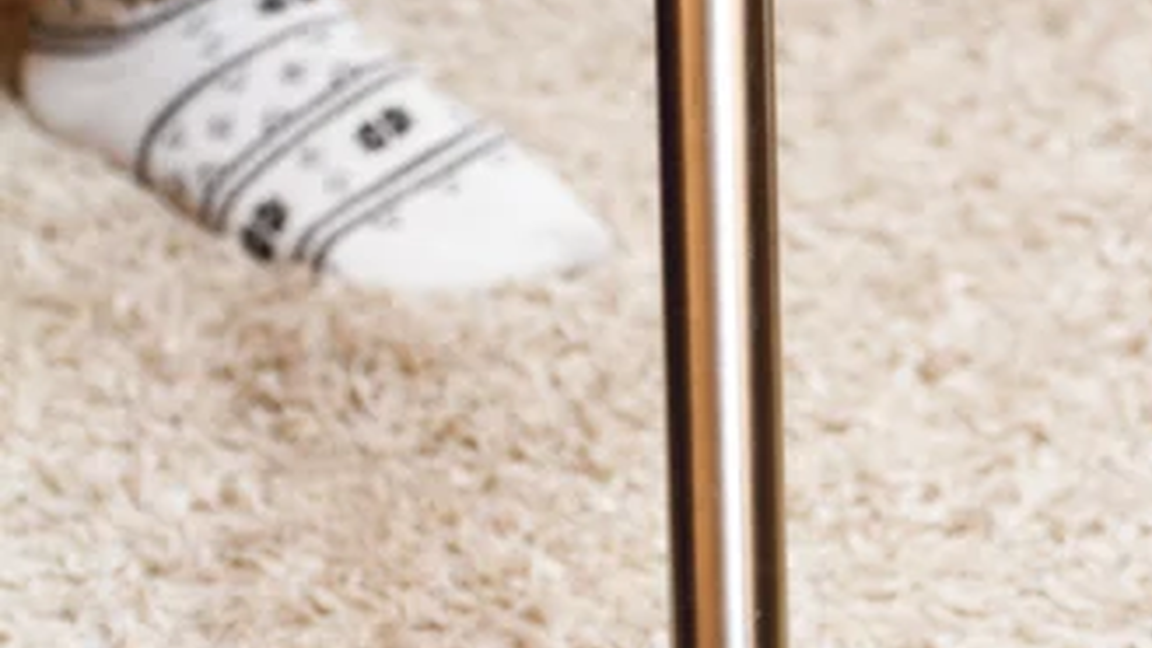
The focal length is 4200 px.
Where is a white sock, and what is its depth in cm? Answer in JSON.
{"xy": [302, 134], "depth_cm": 167.1}
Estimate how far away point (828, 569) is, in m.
1.46
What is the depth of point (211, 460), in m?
1.51
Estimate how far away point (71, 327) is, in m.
1.59
